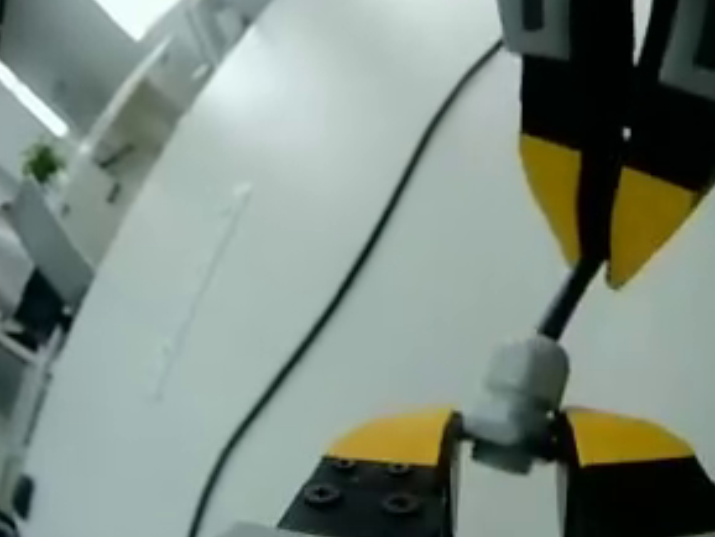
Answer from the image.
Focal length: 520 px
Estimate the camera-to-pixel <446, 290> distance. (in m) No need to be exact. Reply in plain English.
Pixel <446, 290> sits about 0.33 m away.
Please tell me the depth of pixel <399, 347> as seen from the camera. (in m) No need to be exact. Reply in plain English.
Around 0.34 m.
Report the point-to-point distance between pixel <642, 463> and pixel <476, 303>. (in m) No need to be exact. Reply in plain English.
Around 0.23 m.
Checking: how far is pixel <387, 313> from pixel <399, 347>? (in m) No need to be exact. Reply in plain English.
It comes to 0.03 m.
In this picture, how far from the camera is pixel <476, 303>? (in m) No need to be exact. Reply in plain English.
Estimated at 0.31 m.
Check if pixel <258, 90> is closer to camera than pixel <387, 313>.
No
